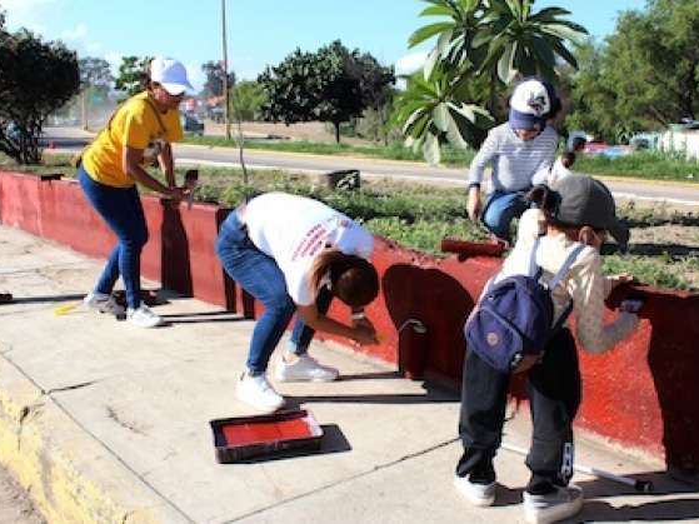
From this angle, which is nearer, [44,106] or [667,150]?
[44,106]

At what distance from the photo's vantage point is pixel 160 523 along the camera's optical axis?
291 cm

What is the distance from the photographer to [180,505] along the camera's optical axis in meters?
3.04

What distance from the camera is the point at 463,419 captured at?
3028mm

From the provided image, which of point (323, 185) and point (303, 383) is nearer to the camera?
point (303, 383)

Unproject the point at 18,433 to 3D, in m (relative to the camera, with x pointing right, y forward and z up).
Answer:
(-1.53, 3.92, -0.79)

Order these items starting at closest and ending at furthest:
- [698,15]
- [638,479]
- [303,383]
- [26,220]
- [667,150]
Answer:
[638,479] → [303,383] → [26,220] → [667,150] → [698,15]

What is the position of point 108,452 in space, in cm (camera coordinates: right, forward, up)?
(-100, 351, -79)

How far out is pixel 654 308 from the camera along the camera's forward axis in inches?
123

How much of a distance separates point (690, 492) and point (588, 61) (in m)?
44.0

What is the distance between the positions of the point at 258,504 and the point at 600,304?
142cm

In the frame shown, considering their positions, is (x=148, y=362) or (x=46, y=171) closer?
(x=148, y=362)

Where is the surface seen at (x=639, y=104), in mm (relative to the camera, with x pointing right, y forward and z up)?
(13057, 37116, 7093)

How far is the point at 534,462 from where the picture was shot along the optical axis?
2858 mm

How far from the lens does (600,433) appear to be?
3435 millimetres

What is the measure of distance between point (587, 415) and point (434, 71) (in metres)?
4.87

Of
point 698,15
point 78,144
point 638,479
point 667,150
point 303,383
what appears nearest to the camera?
point 638,479

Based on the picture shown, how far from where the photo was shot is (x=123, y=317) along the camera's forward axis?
217 inches

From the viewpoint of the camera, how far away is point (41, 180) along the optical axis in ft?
28.2

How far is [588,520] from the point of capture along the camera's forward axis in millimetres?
2861

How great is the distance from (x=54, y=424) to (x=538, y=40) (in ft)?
17.6

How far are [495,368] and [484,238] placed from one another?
4480mm

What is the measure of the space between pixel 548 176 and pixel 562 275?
268 cm
